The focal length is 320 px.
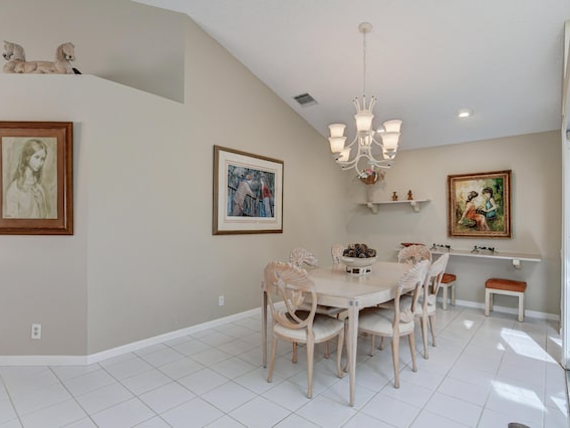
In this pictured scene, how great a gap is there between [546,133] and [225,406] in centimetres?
499

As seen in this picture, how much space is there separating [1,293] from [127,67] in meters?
2.55

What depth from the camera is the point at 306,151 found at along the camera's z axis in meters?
5.21

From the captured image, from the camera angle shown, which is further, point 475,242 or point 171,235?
point 475,242

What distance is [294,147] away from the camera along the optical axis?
4975 millimetres

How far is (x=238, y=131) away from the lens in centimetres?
411

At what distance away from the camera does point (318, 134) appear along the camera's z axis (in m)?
5.46

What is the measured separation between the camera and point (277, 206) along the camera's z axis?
183 inches

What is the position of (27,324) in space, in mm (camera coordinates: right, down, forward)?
(-2246, 957, 2711)

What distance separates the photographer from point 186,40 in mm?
3489

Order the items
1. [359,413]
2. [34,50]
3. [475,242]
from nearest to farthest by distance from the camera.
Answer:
[359,413] < [34,50] < [475,242]

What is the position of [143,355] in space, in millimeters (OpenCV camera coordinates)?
(-1349, 1336, 2984)

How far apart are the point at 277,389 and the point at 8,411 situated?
1.82m

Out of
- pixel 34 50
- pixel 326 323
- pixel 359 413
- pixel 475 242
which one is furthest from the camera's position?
pixel 475 242

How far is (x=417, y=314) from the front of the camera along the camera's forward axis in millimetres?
2937

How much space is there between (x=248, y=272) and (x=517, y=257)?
3466 millimetres

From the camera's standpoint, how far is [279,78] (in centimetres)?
431

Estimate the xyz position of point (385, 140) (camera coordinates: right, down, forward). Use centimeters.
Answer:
(88, -65, 284)

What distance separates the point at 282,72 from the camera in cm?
416

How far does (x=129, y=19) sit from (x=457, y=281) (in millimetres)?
5573

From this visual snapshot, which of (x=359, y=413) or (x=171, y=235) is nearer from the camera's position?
(x=359, y=413)

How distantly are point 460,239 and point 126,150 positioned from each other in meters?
4.70
